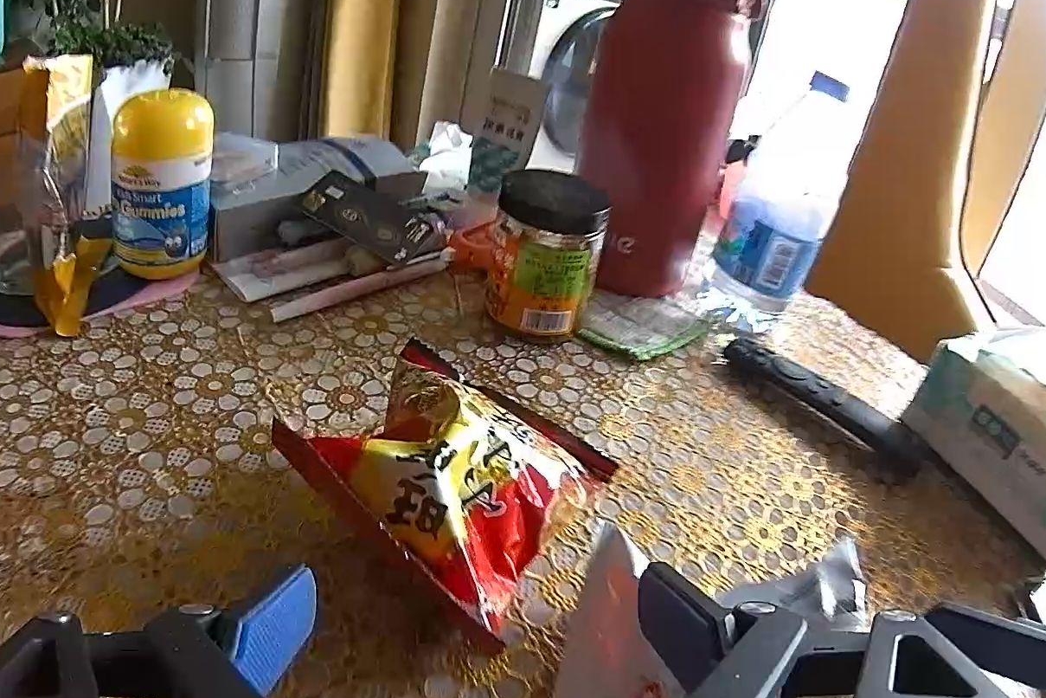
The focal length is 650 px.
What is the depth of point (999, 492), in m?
0.296
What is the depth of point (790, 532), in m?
0.276
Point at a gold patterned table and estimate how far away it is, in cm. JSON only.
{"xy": [9, 448], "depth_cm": 23.2}
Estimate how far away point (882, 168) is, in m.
0.596
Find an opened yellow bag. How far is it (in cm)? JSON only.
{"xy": [61, 188], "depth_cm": 26.7}
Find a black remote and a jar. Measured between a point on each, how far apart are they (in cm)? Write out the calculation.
Black remote: pixel (823, 396), depth ≈ 34.3 cm
Jar: pixel (546, 257), depth ≈ 32.0 cm
Difference across the image ≈ 18.1 cm
Depth difference = 34.3 - 32.0 = 2.3 cm
Distance = sqrt(difference across the image^2 + depth difference^2) = sqrt(18.1^2 + 2.3^2) = 18.2 cm
